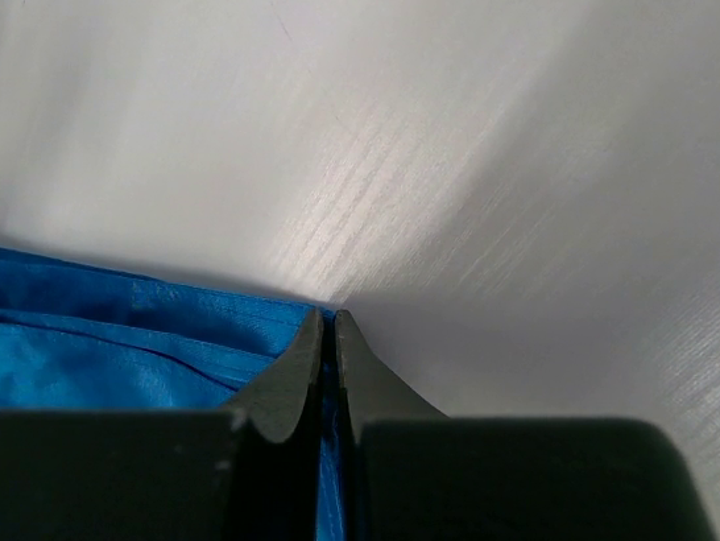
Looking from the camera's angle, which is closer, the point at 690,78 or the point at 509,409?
the point at 690,78

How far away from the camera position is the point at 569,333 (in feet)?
0.394

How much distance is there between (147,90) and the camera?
169mm

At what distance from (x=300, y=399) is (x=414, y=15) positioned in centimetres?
9.4

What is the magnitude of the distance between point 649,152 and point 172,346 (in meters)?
0.145

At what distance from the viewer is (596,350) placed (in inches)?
4.64

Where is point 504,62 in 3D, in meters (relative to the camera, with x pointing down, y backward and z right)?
(-0.047, -0.115, 0.032)

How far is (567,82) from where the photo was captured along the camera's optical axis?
0.110 meters

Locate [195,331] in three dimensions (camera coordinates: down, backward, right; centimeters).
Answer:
(2.0, -16.6, -5.3)

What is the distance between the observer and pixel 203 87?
0.158 metres

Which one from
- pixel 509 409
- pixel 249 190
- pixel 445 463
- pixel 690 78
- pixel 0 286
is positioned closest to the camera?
pixel 445 463

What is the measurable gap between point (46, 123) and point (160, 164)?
0.067m

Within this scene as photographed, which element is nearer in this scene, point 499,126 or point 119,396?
point 499,126

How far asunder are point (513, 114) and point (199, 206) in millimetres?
102

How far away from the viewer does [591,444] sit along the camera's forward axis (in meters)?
0.033

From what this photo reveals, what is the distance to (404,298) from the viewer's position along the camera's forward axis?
138 millimetres

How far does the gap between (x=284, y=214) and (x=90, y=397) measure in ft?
0.379

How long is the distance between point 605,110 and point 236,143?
0.330 feet

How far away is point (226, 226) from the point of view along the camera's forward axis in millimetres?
163

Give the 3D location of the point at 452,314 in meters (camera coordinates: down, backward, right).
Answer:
(0.011, -0.133, 0.023)

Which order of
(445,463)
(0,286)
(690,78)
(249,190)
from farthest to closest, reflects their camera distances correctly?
1. (0,286)
2. (249,190)
3. (690,78)
4. (445,463)

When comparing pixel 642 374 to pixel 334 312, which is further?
pixel 334 312

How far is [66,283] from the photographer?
0.641 ft
